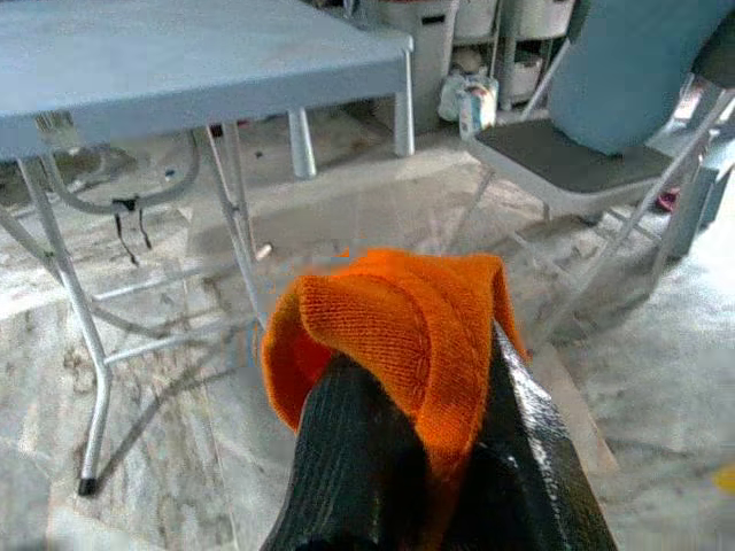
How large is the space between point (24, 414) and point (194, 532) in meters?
0.51

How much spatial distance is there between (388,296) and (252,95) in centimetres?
51.1

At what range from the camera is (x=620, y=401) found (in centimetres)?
104.1

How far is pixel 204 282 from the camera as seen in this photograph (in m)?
1.33

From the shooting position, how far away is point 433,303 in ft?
0.22

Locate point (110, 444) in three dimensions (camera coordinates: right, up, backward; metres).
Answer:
(-0.536, -0.367, -0.969)

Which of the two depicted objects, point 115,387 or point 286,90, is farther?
point 115,387

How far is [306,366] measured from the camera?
86 millimetres

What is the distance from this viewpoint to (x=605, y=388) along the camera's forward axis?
106.7 centimetres

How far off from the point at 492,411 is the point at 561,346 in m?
1.21

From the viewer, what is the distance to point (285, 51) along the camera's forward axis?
0.60 m

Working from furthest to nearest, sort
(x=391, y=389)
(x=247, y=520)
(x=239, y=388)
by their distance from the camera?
(x=239, y=388)
(x=247, y=520)
(x=391, y=389)

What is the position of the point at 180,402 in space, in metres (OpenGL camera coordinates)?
(-0.418, -0.298, -1.041)

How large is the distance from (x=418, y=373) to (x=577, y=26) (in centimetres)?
135.9

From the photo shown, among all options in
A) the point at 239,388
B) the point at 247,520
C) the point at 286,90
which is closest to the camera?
the point at 286,90

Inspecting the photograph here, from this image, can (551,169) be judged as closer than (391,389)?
No

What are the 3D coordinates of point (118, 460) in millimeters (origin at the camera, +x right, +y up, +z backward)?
(-504, -389, -941)

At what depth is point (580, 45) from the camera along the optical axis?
43.74 inches

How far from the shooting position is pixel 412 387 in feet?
0.20

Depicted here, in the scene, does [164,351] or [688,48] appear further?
[164,351]

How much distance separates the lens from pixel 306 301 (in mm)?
68

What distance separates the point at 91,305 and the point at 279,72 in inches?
35.17

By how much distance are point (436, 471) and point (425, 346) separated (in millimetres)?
16
